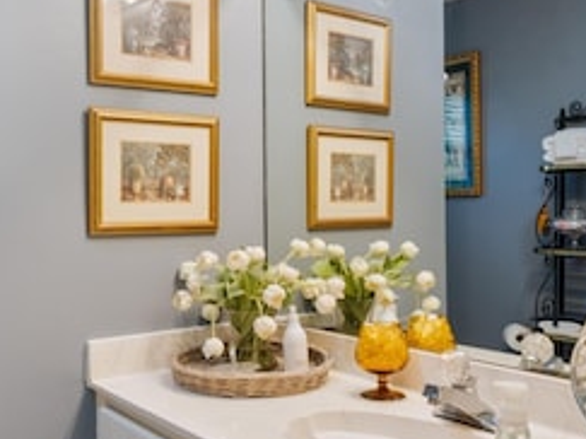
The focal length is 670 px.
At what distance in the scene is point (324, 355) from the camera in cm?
177

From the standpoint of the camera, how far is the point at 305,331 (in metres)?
1.82

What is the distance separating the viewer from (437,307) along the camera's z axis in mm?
1585

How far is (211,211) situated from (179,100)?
1.05 feet

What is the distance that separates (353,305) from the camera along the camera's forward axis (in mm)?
1754

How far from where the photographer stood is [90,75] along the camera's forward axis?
1662 millimetres

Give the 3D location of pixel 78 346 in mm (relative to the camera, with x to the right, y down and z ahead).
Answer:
(-551, 323, 1653)

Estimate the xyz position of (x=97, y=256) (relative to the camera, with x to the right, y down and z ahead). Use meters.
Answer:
(-0.51, 0.10, 1.69)

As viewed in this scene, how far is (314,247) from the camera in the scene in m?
1.80

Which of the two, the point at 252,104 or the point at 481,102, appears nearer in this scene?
the point at 481,102

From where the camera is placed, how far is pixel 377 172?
174 cm

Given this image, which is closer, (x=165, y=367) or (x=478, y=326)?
(x=478, y=326)

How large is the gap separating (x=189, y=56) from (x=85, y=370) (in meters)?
0.89

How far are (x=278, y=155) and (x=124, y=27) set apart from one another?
565 millimetres

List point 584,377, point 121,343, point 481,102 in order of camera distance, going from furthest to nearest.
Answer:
point 121,343 → point 481,102 → point 584,377

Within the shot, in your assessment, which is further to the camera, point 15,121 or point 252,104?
point 252,104

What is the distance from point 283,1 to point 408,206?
2.43 feet

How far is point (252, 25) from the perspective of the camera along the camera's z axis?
1958 mm

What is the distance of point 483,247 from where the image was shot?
4.86 feet

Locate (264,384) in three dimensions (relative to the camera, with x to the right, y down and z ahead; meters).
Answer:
(-0.07, 0.38, 1.52)

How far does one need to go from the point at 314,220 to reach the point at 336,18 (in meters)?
0.55

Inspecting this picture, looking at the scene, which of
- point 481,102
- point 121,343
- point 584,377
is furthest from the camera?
point 121,343

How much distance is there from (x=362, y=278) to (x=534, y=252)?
18.0 inches
